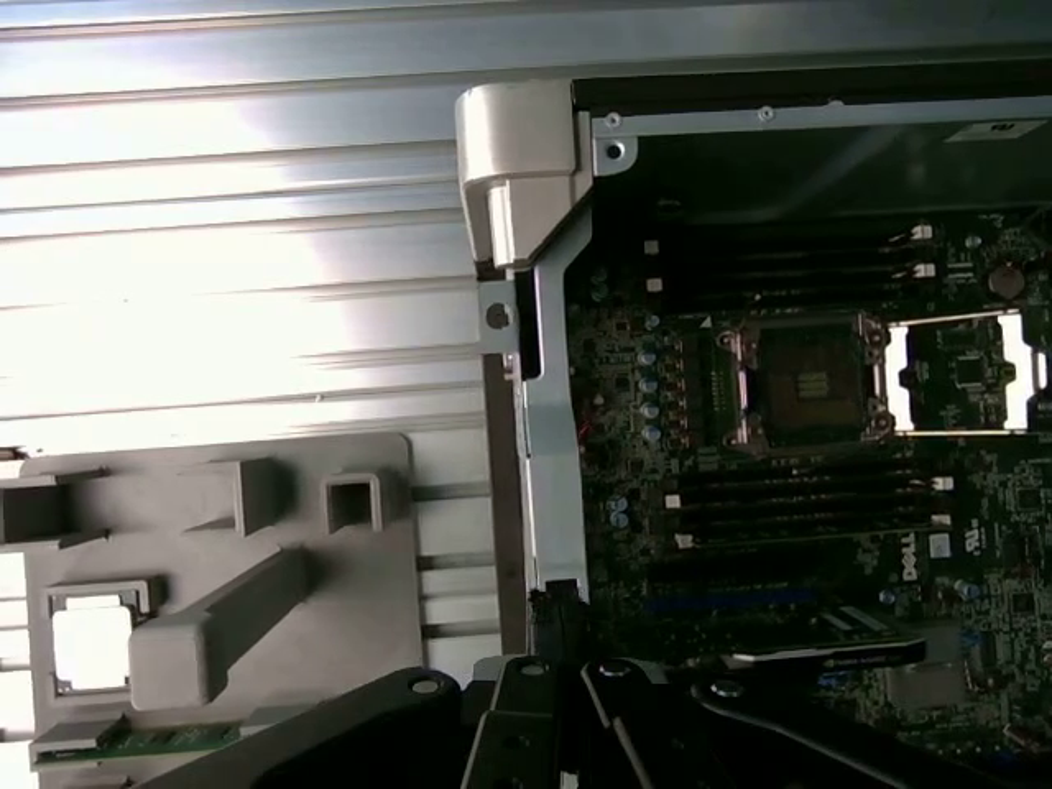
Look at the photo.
Input: If you covered the left half of this photo with your hand, would most of the cpu socket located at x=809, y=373 still be visible?
Output: yes
Input: Suppose a coordinate system puts the grey fixture block located at x=184, y=653 at a lower x than the cpu socket. Toward which image side, left or right, does x increase?
Output: right
Input: If this image were split down the middle into two tiles, which tile would hold the grey fixture block located at x=184, y=653, left or right?
Output: left
Input: With only the camera's flash as light, would the cpu socket receive less flash light than the grey fixture block located at x=184, y=653?
Output: yes
